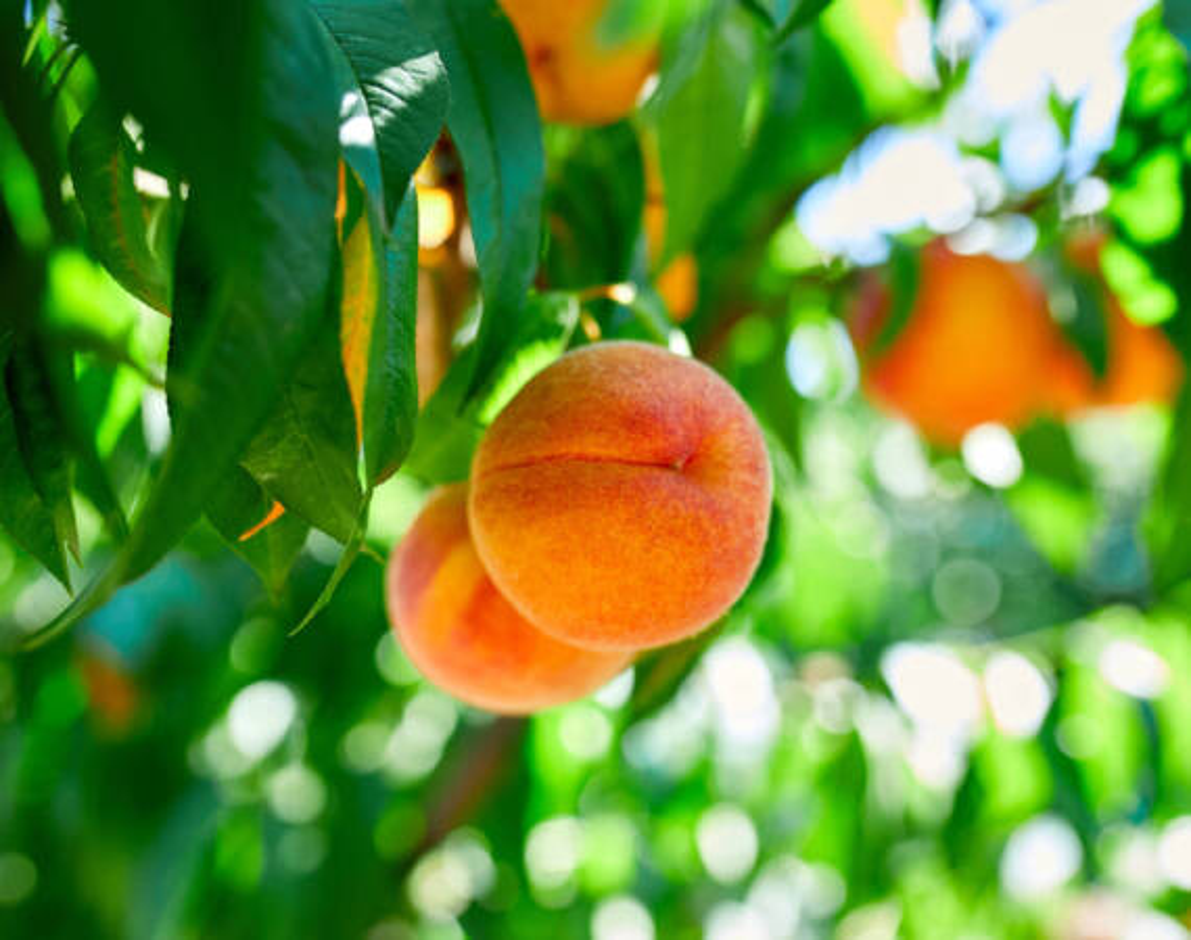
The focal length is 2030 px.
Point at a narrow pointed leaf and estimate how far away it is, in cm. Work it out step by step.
Location: (381, 333)
Edge pixels: (354, 176), (383, 477)
Size in pixels = √((383 - 354)² + (477 - 176)²) = 302 px
Actual size ≈ 6.1 cm
Distance from the camera = focal length · actual size / size in pixels = 2030 · 6.1 / 302 = 41.0 cm
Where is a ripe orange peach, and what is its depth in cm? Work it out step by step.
Location: (621, 498)
Edge pixels: (558, 638), (684, 360)
Size in pixels = √((684 - 558)² + (638 - 360)²) = 305 px
Actual size ≈ 7.5 cm
Distance from the camera = focal length · actual size / size in pixels = 2030 · 7.5 / 305 = 49.9 cm
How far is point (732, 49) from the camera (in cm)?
59.8
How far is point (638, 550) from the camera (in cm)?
49.4
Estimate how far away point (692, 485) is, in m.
0.504
